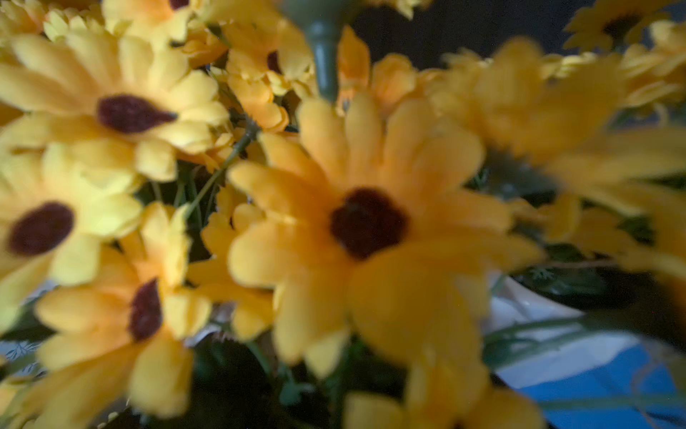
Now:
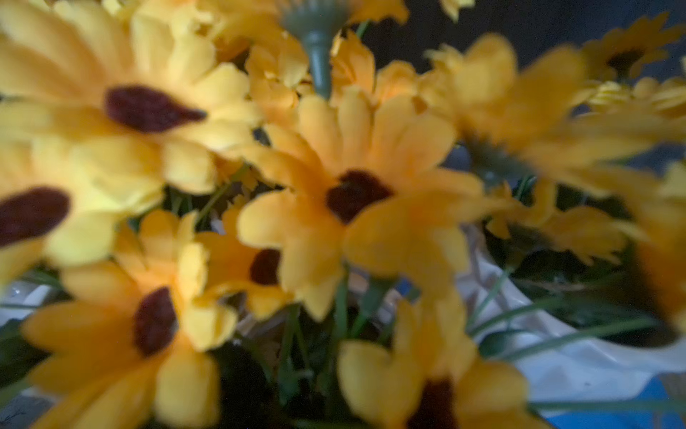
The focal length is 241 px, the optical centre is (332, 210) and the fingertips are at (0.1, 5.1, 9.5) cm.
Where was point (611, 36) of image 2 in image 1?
[603, 1]
